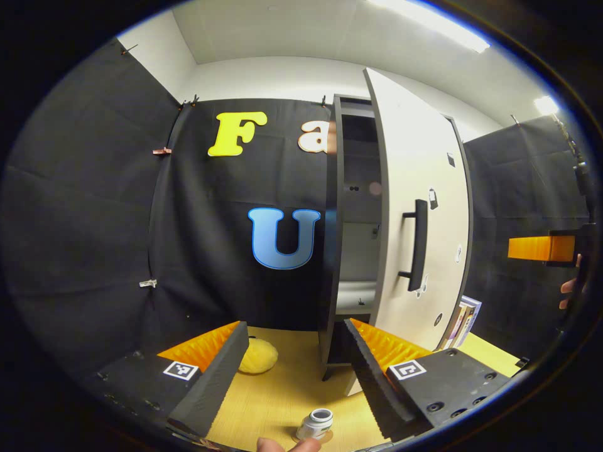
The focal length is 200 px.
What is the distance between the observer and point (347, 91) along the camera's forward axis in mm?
962

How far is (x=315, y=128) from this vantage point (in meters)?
0.94

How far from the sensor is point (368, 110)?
1.505 ft

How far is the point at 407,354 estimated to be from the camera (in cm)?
7.5

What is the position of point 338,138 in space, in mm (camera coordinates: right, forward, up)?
(91, 435, 238)

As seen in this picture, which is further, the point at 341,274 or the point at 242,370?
the point at 341,274

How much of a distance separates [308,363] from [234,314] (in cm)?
45.4

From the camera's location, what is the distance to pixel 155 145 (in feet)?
2.35

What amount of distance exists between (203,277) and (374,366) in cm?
93.9

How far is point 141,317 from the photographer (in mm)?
603

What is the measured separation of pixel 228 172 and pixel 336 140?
2.018 feet

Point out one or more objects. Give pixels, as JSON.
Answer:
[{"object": "cabinet door", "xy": [425, 231]}]

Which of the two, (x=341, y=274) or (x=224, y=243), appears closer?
(x=341, y=274)

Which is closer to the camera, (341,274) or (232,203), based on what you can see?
(341,274)

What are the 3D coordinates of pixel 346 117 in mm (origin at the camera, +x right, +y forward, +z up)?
(129, 481, 349)

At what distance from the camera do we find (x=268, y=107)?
0.92 m

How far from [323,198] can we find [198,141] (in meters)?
0.72

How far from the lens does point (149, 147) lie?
0.67 meters
